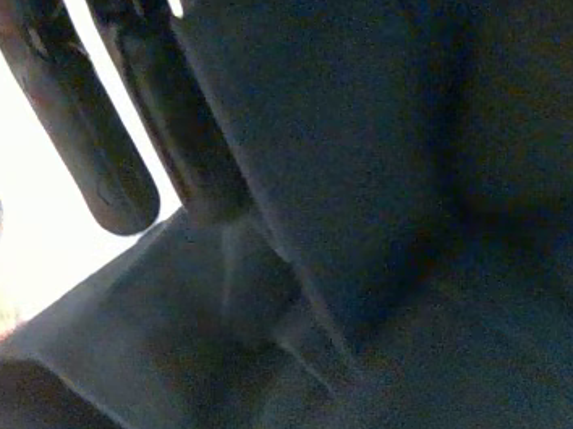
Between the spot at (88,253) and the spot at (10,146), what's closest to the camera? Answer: The spot at (88,253).
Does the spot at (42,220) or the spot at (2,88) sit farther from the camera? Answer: The spot at (2,88).
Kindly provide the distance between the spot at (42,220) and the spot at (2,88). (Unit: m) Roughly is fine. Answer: 0.27 meters.
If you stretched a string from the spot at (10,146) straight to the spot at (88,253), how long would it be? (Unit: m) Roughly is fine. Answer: 0.33 meters.
